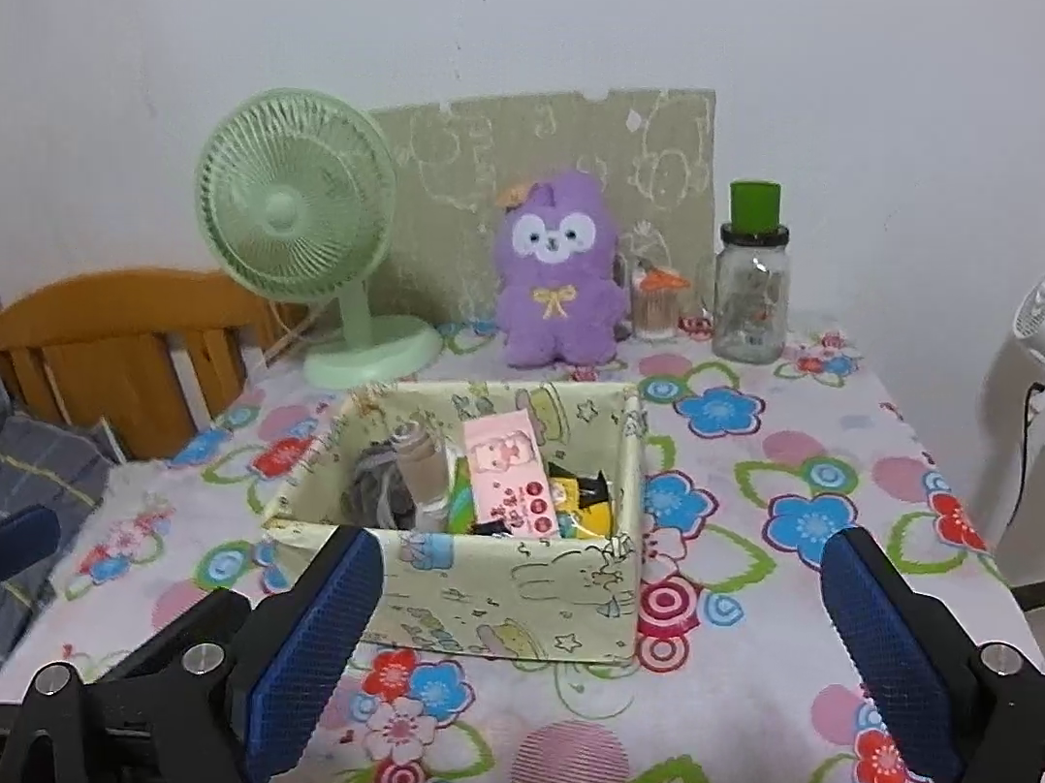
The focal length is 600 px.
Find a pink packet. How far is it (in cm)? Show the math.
Location: (509, 473)
Edges: (470, 483), (545, 472)
Size in pixels = √((545 − 470)² + (483 − 472)²) = 76 px
Real size ≈ 4.1 cm
Depth = focal length × real size / size in pixels = 600 × 4.1 / 76 = 32.4 cm
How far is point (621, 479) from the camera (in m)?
0.315
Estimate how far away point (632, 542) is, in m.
0.265
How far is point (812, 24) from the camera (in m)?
0.591
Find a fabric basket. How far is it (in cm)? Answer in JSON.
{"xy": [499, 599], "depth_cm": 27.7}
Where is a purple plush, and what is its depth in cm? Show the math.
Location: (557, 279)
Edges: (498, 271), (614, 267)
Size in pixels = √((614 − 498)² + (271 − 267)²) = 116 px
Real size ≈ 12.8 cm
Depth = focal length × real size / size in pixels = 600 × 12.8 / 116 = 66.2 cm
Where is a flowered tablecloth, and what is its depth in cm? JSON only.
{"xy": [703, 725], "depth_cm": 26.5}
